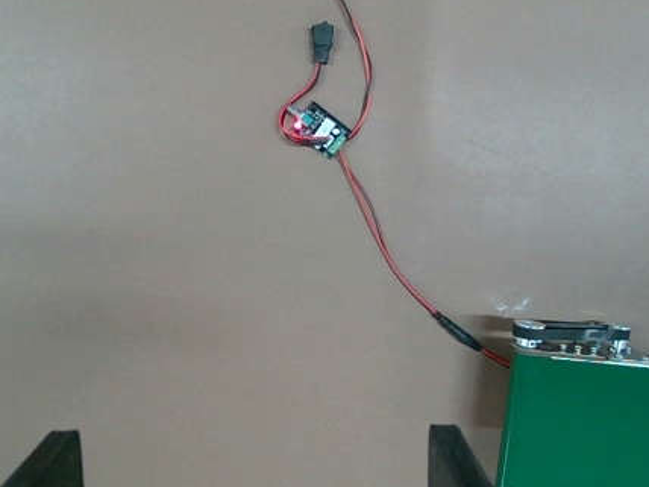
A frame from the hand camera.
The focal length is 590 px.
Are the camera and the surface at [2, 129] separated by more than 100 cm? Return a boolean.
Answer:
false
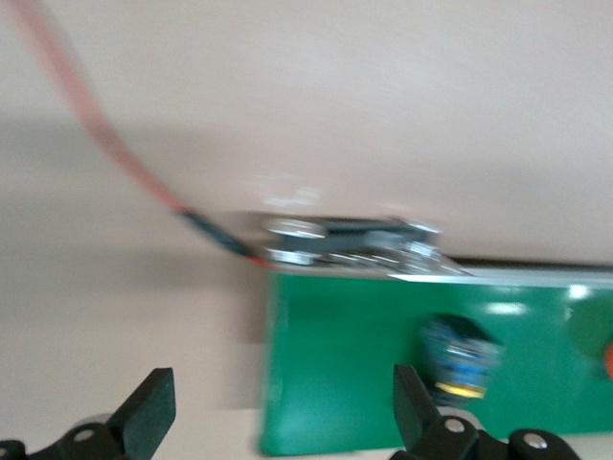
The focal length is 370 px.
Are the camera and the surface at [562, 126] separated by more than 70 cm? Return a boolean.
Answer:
false
